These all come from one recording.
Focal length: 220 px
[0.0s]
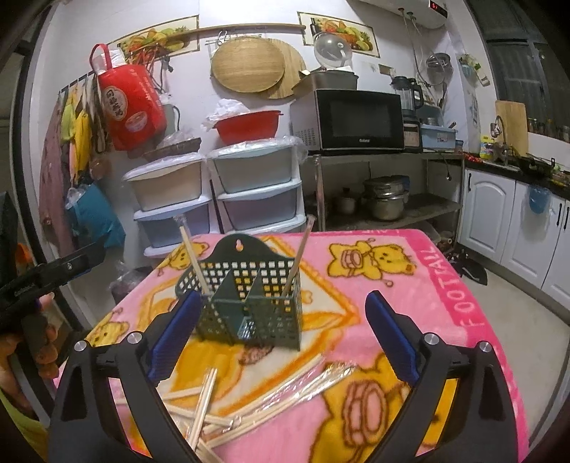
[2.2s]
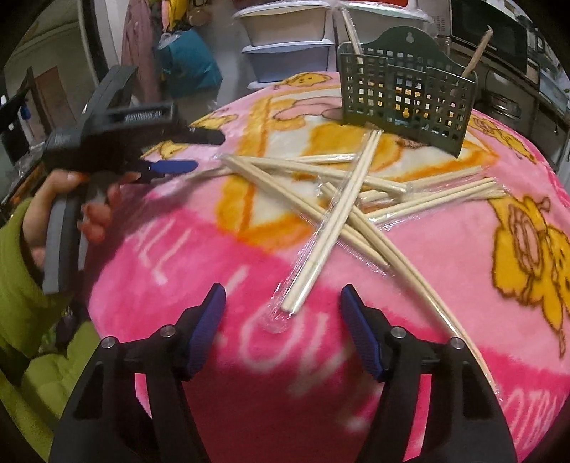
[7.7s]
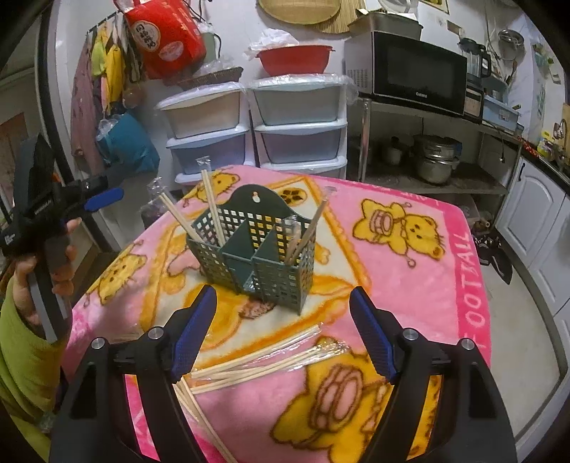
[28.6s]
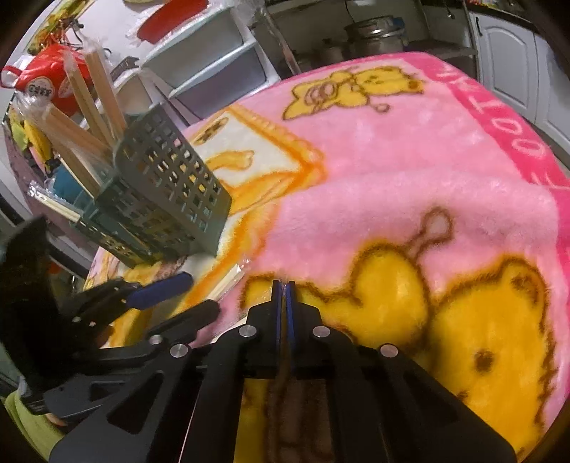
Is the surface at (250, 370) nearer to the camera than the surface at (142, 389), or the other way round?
The surface at (142, 389).
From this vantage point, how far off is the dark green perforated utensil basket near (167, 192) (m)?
0.139 meters.
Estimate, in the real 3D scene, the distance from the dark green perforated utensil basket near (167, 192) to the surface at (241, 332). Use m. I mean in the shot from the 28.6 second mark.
0.113 meters.
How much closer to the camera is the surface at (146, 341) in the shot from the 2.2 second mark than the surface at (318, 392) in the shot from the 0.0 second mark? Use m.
0.153 meters.
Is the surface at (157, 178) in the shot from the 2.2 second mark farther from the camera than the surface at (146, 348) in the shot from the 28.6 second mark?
Yes.
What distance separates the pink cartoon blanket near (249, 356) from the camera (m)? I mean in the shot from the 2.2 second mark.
0.104 meters.
